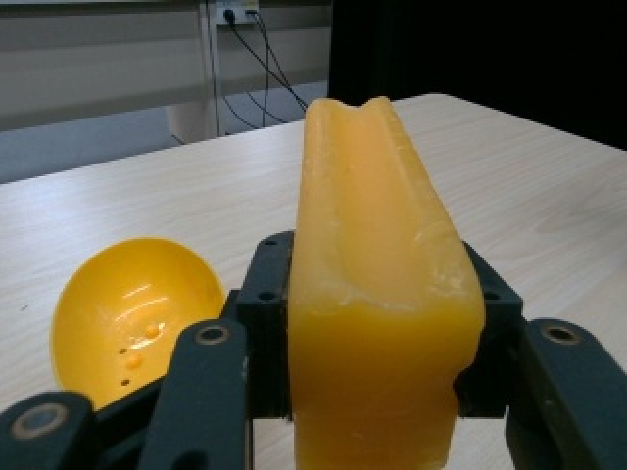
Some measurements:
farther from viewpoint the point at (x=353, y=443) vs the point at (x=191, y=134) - The point at (x=191, y=134)
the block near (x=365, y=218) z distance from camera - 3.4 inches
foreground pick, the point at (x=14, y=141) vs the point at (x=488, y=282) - The point at (x=488, y=282)
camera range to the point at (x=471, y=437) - 8.2 inches
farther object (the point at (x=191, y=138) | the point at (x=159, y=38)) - The point at (x=191, y=138)
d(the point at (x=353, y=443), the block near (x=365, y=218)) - 1.7 inches
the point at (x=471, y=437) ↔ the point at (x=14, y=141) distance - 97.6 inches
